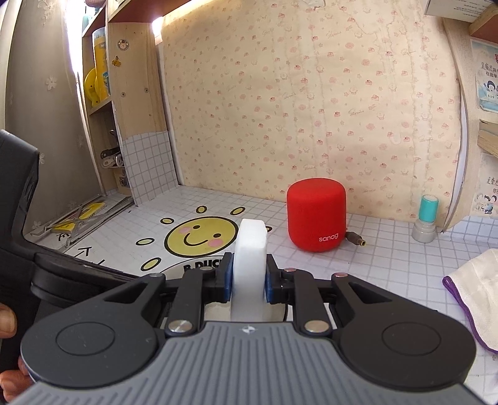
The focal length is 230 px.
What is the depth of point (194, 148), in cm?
52.6
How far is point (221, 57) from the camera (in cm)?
37.9
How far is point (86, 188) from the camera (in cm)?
58.6
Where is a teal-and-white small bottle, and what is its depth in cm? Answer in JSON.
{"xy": [424, 228], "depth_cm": 25.9}
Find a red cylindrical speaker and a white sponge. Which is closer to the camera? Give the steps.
Red cylindrical speaker: at (315, 201), depth ≈ 26.5 cm
White sponge: at (248, 301), depth ≈ 10.3 cm
Comparison: 10.3 < 26.5
Closer: white sponge
